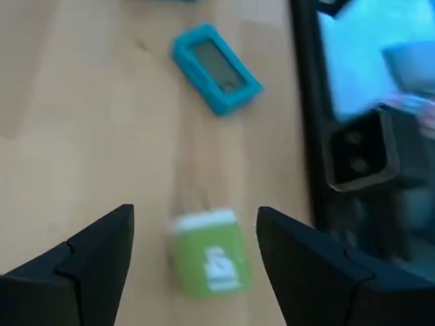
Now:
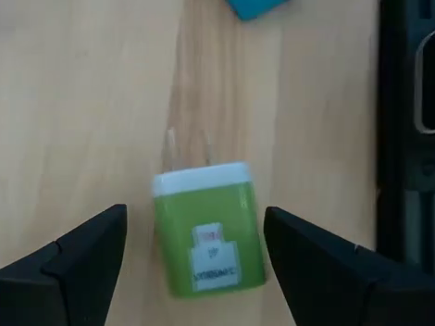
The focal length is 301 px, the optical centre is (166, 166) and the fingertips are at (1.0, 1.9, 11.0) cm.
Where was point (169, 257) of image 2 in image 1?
[189, 270]
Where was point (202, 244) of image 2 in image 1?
[213, 261]
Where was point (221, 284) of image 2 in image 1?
[228, 286]
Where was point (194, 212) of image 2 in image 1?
[204, 241]
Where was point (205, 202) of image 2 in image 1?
[211, 235]
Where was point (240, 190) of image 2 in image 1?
[231, 227]
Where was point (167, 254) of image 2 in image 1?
[187, 269]
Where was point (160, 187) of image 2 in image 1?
[176, 226]
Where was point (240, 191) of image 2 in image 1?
[231, 228]
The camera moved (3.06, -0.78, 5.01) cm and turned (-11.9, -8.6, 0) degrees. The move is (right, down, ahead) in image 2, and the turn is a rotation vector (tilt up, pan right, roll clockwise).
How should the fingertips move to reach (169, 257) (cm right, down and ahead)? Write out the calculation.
In image 1: (189, 270)
Lens distortion: small
Corrected for the turn = (189, 270) rotated by (11.9, 8.6, 0) degrees = (233, 205)
Parallax in x = 233 − 169 = 64 px
Pixels from centre = 233 − 166 = 67 px
Depth = (focal length × move right − pixels from centre × move ahead) / parallax = (301 × 3.06 − 67 × 5.01) / 64 = (921.06 − 335.67) / 64 = 585.39 / 64 = 9.1 cm
Right of the camera = (x − centre x) × depth / focal length = (169 − 166) × 9.1 / 301 = 0.1 cm
Down from the camera = (y − centre y) × depth / focal length = (257 − 166) × 9.1 / 301 = 2.8 cm
From the fingertips = (right, down, depth) − fingertips = (0.1, 2.8, 9.1) − (1.0, 1.9, 11.0) = (-0.9, 0.9, -1.9) cm
Between the fingers? yes
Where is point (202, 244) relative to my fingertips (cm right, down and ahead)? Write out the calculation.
In image 1: (213, 261)
Lens distortion: small
Corrected for the turn = (213, 261) rotated by (11.9, 8.6, 0) degrees = (258, 198)
Parallax in x = 258 − 202 = 56 px
Pixels from centre = 258 − 166 = 92 px
Depth = (focal length × move right − pixels from centre × move ahead) / parallax = (301 × 3.06 − 92 × 5.01) / 56 = (921.06 − 460.92) / 56 = 460.14 / 56 = 8.2 cm
Right of the camera = (x − centre x) × depth / focal length = (202 − 166) × 8.2 / 301 = 1.0 cm
Down from the camera = (y − centre y) × depth / focal length = (244 − 166) × 8.2 / 301 = 2.1 cm
From the fingertips = (right, down, depth) − fingertips = (1.0, 2.1, 8.2) − (1.0, 1.9, 11.0) = (0.0, 0.2, -2.8) cm
Between the fingers? maybe
